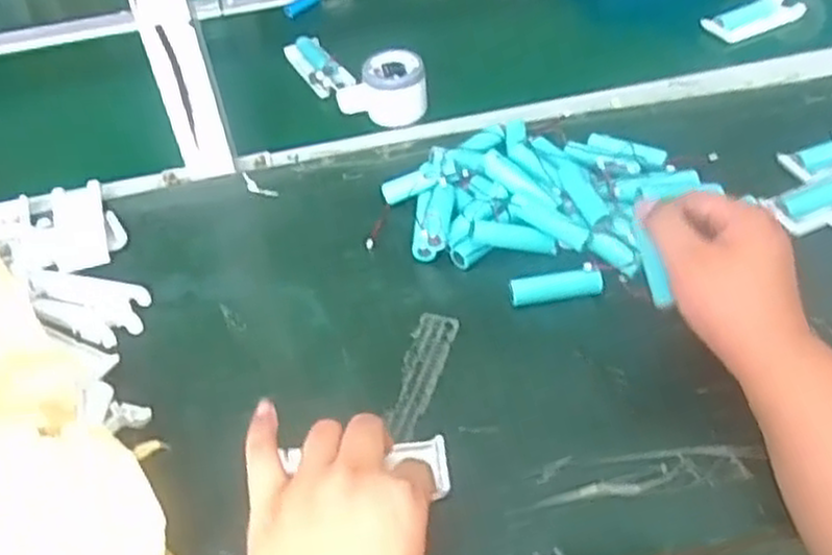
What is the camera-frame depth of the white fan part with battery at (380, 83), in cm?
79.9
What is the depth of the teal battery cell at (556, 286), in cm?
58.4
